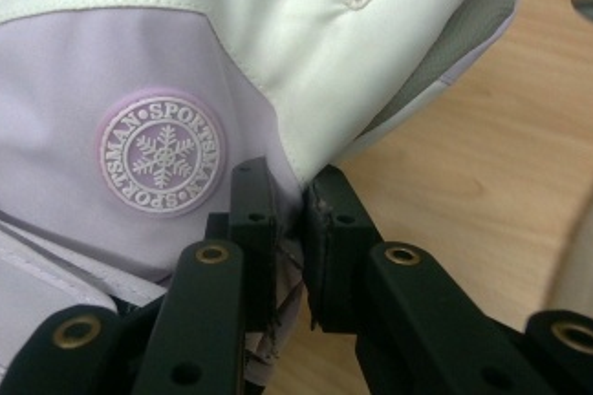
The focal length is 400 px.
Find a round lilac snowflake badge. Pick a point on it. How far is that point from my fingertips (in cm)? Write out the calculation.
Where the fingertips would meet: pixel (276, 198), depth ~ 11.2 cm
Round lilac snowflake badge: pixel (161, 152), depth ~ 8.9 cm
Ahead = object depth - fingertip depth = 8.9 - 11.2 = -2.3 cm
Right of the fingertips ~ -2.7 cm
Down from the fingertips ~ -1.2 cm
Straight-line distance = sqrt(ahead**2 + right**2 + down**2) = sqrt((-2.3)**2 + (-2.7)**2 + (-1.2)**2) = 3.7 cm
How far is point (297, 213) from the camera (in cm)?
9.6
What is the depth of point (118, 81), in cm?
8.6
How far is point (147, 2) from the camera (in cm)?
8.5
